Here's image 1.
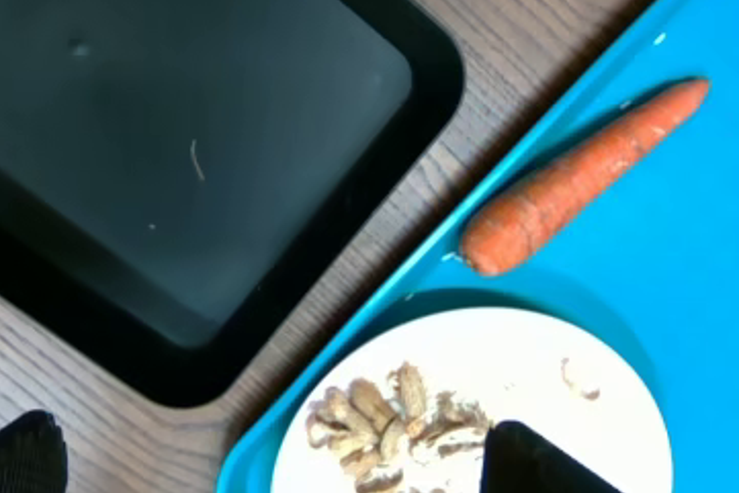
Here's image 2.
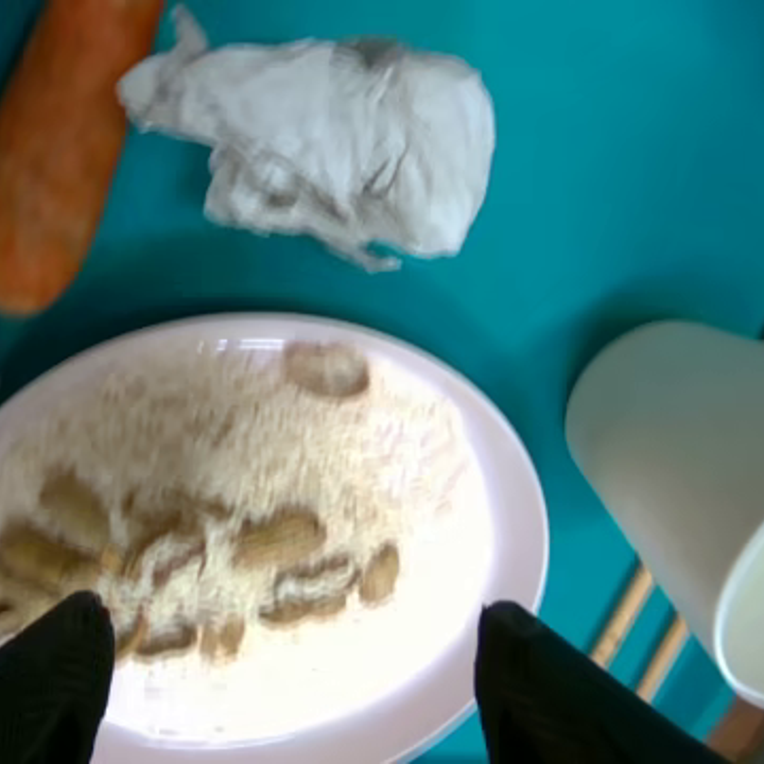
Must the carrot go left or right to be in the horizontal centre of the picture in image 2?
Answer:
right
